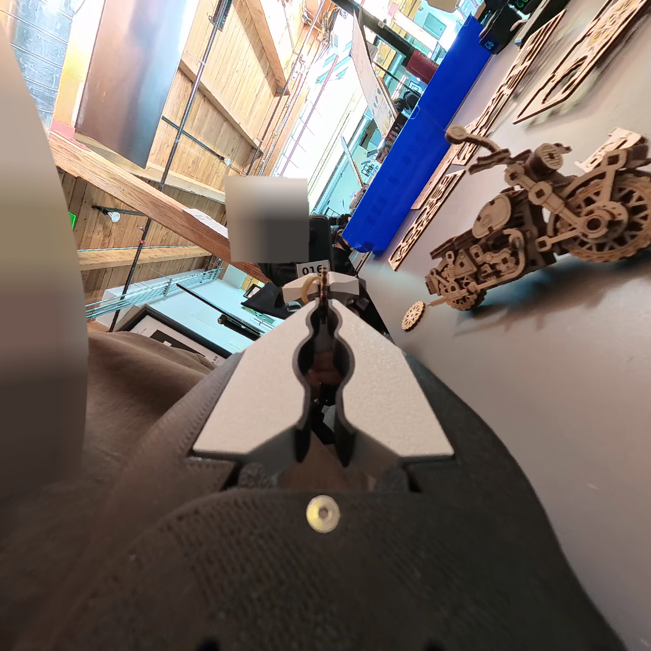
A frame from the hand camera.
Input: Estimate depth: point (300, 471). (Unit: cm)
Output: It's about 24.1 centimetres away.
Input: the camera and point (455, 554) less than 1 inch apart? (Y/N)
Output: N.
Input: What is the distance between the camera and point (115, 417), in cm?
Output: 24.2 centimetres or so.
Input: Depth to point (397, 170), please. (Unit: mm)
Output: Estimated at 578 millimetres.
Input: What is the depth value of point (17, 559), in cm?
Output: The camera is 15.2 centimetres from point (17, 559).
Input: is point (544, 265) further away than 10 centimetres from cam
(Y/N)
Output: Y.
